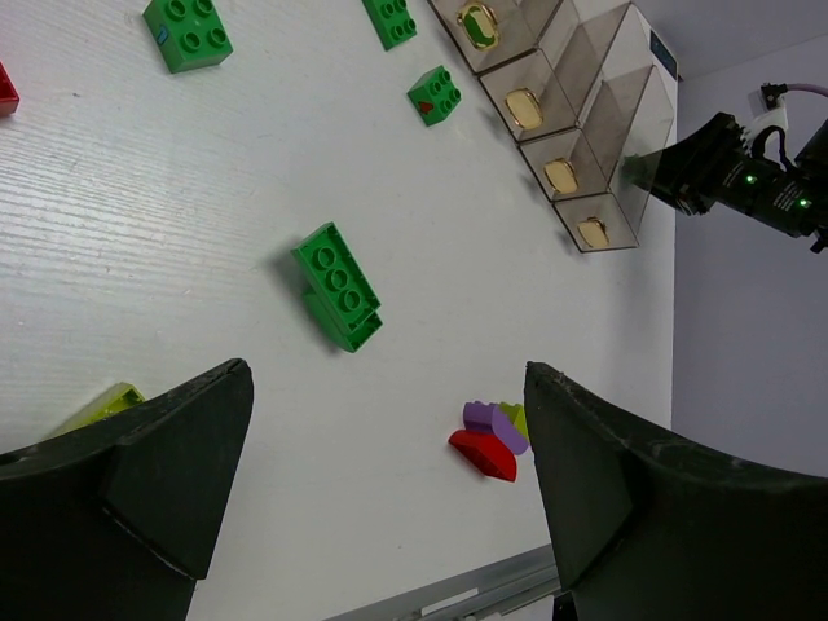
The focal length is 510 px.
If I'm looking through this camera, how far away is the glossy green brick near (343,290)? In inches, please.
Approximately 12.7 in
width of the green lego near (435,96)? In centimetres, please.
Approximately 3.6 cm
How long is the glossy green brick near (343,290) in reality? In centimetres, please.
Approximately 6.4 cm
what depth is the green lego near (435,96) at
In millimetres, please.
Approximately 393 mm
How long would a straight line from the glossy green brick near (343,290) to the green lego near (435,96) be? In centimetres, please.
Approximately 18.1 cm
